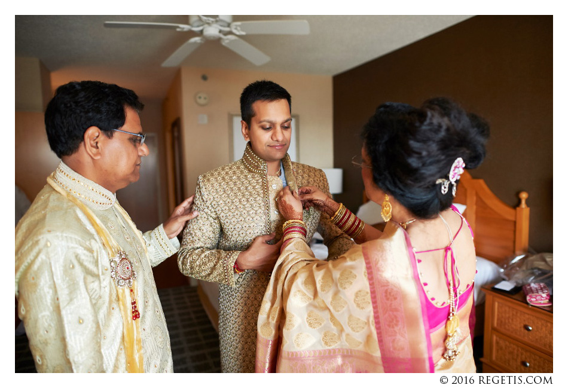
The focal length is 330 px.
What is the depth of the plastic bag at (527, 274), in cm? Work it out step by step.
Opposite edges: (502, 274), (553, 274)
Physical span ≈ 32.6 cm
Span in the image = 553 - 502 = 51 px
Distance = focal length * physical span / span in the image = 330 * 32.6 / 51 = 210.9 cm
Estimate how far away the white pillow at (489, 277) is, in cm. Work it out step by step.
Opposite edges: (481, 257), (477, 305)
Physical span ≈ 36.5 cm
Span in the image = sqrt((481 - 477)^2 + (305 - 257)^2) = 48 px
Distance = focal length * physical span / span in the image = 330 * 36.5 / 48 = 250.9 cm
